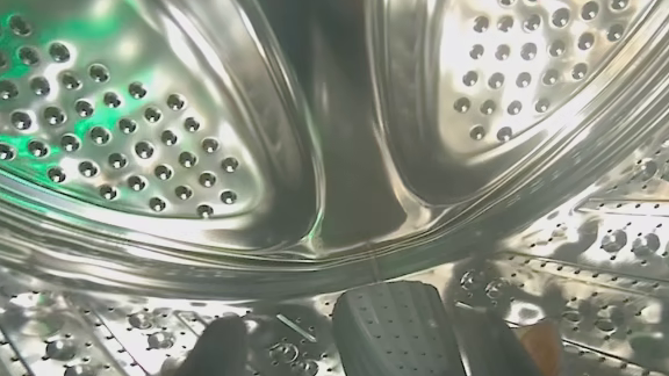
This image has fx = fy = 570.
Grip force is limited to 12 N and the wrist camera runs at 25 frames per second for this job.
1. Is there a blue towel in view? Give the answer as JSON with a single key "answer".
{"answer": "no"}
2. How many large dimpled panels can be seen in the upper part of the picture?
There are two large dimpled panels.
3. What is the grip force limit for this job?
The grip force limit is 12 N.
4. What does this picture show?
It shows the shiny metal inside of what looks like a washing machine drum, with a grey dotted piece at the bottom and a green glow on the left.
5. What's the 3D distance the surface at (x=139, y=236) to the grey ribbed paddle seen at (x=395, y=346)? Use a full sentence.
Going straight from the surface at (x=139, y=236) to the grey ribbed paddle seen at (x=395, y=346) covers 15.7 centimetres.
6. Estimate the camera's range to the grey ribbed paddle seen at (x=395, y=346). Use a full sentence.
The estimated depth of the grey ribbed paddle seen at (x=395, y=346) from the camera is 26.5 centimetres.
